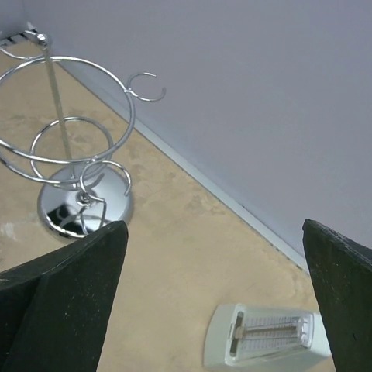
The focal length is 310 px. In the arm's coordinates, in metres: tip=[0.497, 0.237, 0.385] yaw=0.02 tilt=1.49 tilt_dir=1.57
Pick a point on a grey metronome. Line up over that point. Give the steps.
Grey metronome: pixel (269, 337)
Spot straight below the gripper: (141, 340)
Gap right in the image ≈ 0.131 m
Gap up in the image ≈ -0.011 m
Image right, in the arm's axes = (cos(yaw), sin(yaw)) = (cos(0.02), sin(0.02)) = (1.000, 0.020)
Image up, in the arm's axes = (-sin(yaw), cos(yaw)) = (-0.020, 1.000)
Move = gap right * image right + gap up * image up = 0.131 * (1.000, 0.020) + (-0.011) * (-0.020, 1.000) = (0.131, -0.008) m
New position = tip + move = (0.497, 0.237) + (0.131, -0.008) = (0.628, 0.229) m
Distance to move = sqrt(0.131^2 + (-0.008)^2) = 0.131 m
Lined up to begin with (within 0.02 m)? 0.131 >= 0.02, so no
